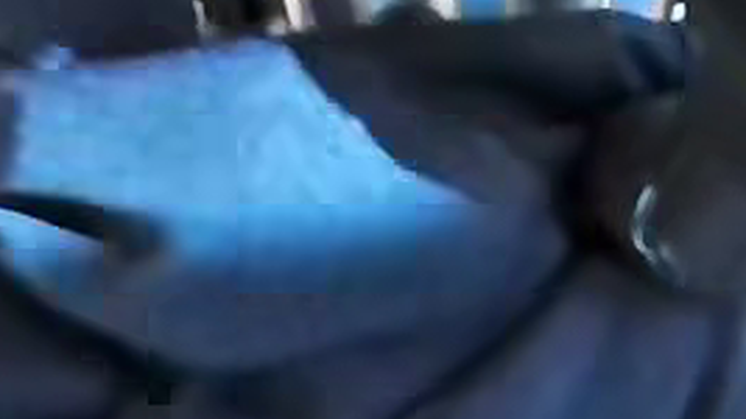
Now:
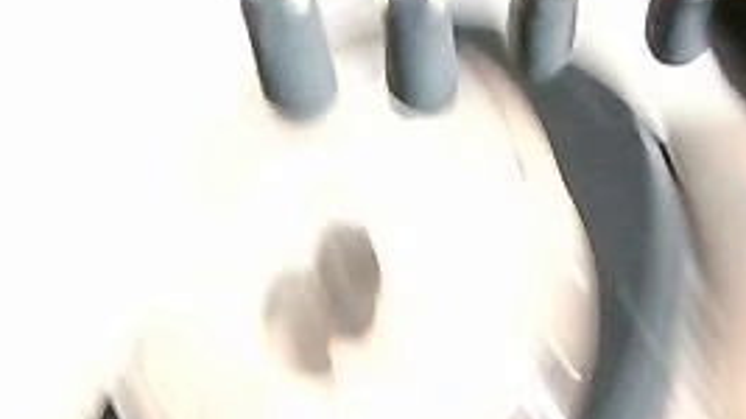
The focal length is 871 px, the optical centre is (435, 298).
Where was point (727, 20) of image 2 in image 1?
on the gripper
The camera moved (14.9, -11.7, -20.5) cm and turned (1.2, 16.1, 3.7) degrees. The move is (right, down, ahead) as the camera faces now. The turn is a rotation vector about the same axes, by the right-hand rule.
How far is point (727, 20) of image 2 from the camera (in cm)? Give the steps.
Match in image 1: it moves with the camera, so can't triangulate
Estimated depth: about 6.6 cm
